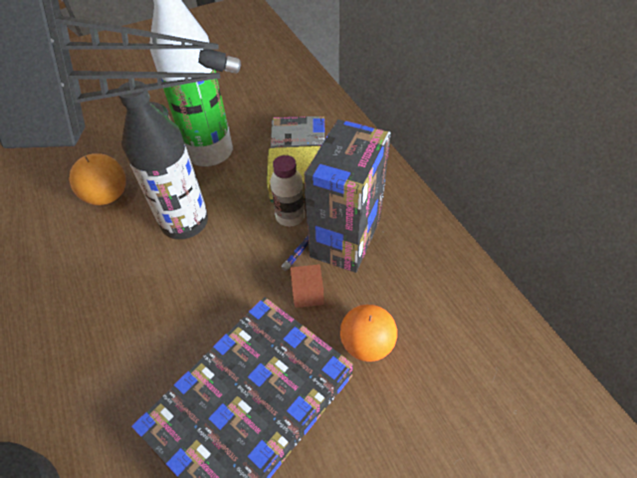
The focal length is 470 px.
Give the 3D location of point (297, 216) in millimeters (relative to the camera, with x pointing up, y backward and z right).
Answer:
(31, -650, -30)

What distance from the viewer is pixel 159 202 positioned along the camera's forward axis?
1.942ft

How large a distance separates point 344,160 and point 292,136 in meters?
0.243

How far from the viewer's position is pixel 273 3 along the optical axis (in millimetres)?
2319

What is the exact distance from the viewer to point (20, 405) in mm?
519

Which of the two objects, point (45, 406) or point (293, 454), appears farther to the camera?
point (45, 406)

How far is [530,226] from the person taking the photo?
0.856 meters

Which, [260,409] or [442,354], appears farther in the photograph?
[442,354]

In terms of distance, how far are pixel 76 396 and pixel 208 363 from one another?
15.8cm

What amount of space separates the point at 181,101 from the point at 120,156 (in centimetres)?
18.4

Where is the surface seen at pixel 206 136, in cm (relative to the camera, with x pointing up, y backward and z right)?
(15.1, -69.6, -16.6)

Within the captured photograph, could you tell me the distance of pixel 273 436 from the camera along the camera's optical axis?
45.8cm

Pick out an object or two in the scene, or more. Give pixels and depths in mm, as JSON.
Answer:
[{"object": "box", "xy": [345, 193], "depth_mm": 500}, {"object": "bottle", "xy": [162, 166], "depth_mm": 547}, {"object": "pencil", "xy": [296, 254], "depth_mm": 621}]

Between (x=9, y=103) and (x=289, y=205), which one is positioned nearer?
(x=9, y=103)

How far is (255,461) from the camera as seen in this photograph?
1.461 feet

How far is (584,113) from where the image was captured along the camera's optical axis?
0.665 m

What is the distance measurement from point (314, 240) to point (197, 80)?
0.812 ft

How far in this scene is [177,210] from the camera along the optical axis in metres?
0.607
